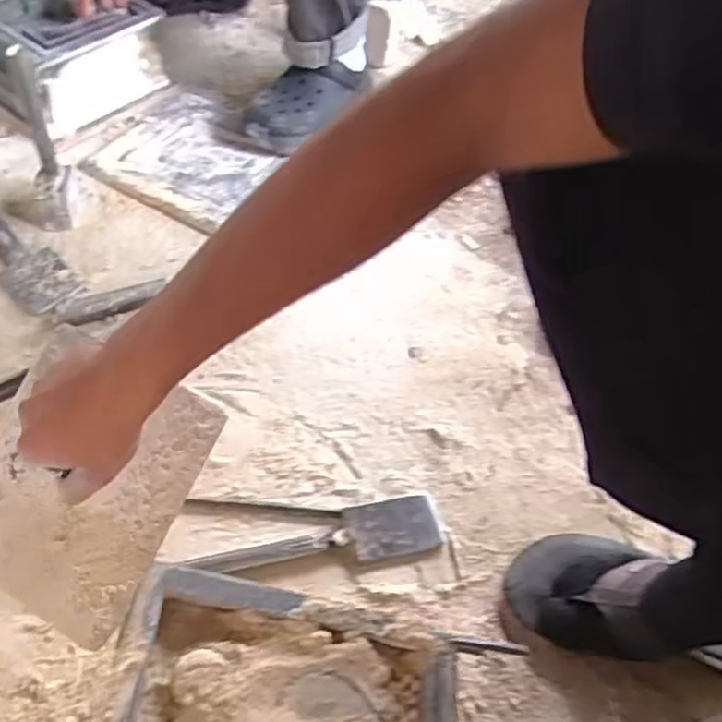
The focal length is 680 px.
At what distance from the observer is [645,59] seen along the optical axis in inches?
11.37

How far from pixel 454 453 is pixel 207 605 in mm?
343

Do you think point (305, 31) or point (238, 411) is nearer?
point (238, 411)

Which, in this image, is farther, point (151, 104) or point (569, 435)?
point (151, 104)

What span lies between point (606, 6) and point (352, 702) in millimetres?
440

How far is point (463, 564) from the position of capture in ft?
2.27

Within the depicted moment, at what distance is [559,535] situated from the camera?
2.348 ft

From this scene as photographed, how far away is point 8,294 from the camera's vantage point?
77.6 cm

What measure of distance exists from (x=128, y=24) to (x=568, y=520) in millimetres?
852

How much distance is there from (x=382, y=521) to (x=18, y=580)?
1.135 feet

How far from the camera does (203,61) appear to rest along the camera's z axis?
3.685 ft

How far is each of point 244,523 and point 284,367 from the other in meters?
0.20

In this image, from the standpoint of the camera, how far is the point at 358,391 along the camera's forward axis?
793 millimetres

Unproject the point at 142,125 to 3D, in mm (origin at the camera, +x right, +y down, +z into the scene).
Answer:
(-335, -360, 983)

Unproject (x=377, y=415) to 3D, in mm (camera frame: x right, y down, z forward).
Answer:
(10, 60, 779)

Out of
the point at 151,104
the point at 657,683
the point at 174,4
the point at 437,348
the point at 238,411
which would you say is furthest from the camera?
the point at 174,4

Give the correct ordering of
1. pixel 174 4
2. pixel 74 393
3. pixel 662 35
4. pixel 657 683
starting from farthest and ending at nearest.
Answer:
pixel 174 4, pixel 657 683, pixel 74 393, pixel 662 35

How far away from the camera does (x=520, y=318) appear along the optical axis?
877 millimetres

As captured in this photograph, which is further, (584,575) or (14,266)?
(14,266)

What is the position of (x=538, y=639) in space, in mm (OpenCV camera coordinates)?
(147, 245, 653)

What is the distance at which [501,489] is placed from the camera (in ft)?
2.46

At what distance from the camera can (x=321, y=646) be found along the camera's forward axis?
0.51 meters

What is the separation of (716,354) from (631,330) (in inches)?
1.84
